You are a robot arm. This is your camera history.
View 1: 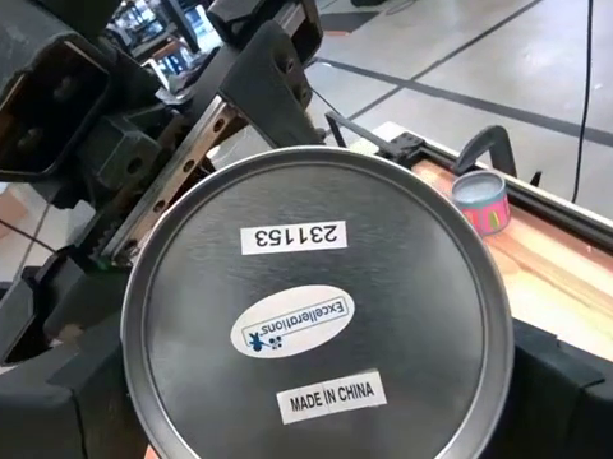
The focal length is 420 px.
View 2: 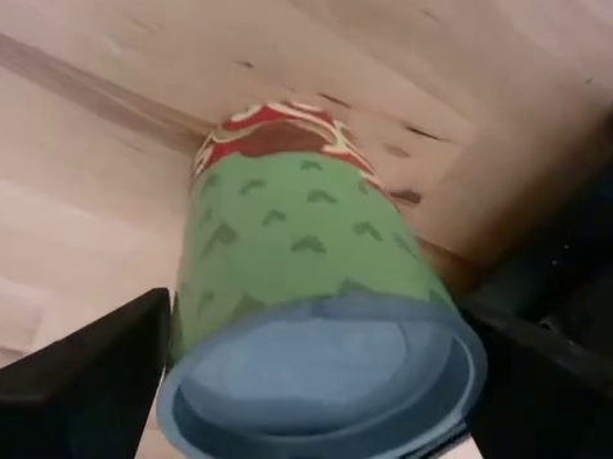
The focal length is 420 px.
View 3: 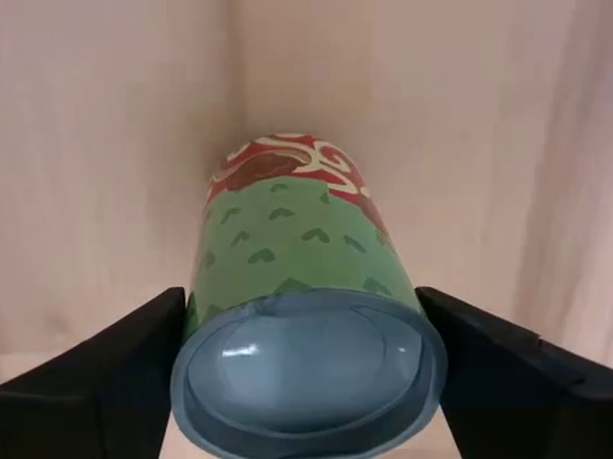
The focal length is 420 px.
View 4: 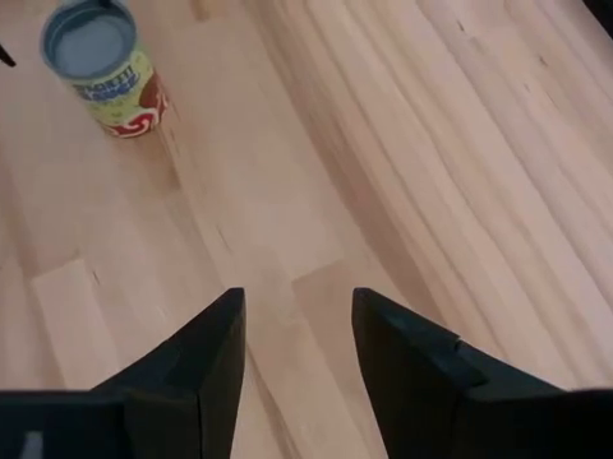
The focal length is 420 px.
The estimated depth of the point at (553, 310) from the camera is 0.32 m.
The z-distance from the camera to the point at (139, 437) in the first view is 0.08 m.
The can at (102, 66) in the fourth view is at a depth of 0.26 m.
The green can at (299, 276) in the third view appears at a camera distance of 0.08 m.
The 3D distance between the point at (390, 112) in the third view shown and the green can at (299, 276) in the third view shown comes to 0.10 m.
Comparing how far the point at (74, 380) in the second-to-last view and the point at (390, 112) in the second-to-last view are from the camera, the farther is the point at (390, 112) in the second-to-last view.
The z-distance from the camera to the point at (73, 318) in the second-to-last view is 0.18 m.
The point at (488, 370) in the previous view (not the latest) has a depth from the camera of 0.08 m.
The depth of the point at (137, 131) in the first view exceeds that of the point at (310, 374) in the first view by 0.07 m.
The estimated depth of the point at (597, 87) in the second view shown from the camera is 0.15 m.
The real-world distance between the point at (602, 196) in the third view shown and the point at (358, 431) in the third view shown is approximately 0.15 m.
